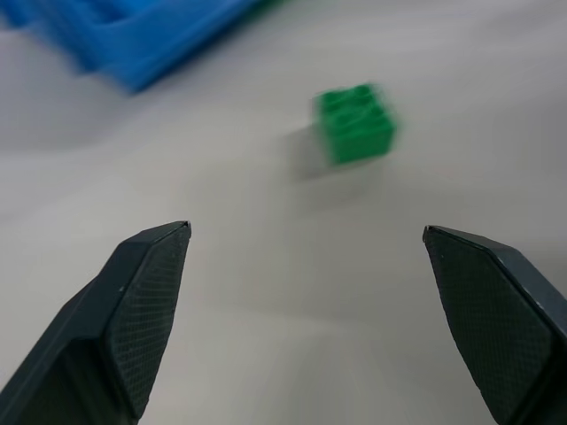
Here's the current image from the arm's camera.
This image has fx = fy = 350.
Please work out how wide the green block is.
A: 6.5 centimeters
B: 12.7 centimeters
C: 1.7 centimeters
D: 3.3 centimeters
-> D: 3.3 centimeters
